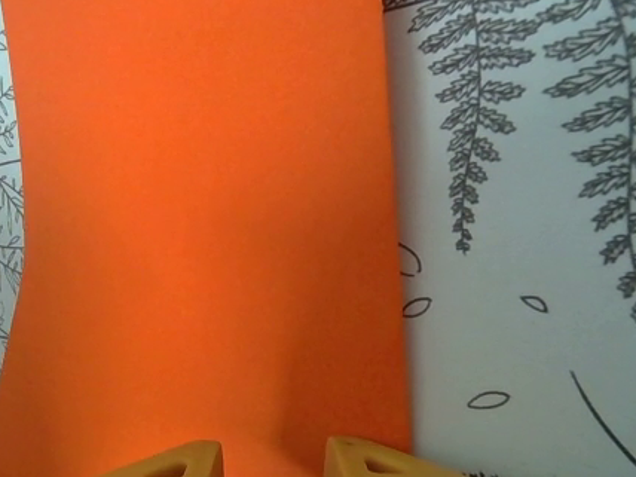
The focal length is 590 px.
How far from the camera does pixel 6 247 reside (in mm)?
142

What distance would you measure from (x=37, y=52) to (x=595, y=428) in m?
0.126

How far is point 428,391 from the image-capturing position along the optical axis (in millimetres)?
84

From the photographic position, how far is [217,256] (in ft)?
0.333

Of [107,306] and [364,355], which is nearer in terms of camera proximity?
[364,355]

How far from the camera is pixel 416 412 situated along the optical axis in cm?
8.5

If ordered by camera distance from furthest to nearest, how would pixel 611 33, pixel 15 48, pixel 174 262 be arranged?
pixel 15 48 → pixel 174 262 → pixel 611 33

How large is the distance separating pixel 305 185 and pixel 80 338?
0.068 meters

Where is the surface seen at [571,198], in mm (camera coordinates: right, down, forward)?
(30, -5, 72)

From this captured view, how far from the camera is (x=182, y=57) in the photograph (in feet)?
0.334

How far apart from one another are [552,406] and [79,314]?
9.5 cm

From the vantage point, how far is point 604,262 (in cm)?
7.0

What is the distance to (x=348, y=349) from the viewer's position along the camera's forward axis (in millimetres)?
89

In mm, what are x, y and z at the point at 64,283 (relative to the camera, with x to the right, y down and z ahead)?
(-56, 10, 126)

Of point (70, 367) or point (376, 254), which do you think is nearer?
point (376, 254)

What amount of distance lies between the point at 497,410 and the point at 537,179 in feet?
0.101

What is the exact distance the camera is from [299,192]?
3.59 inches
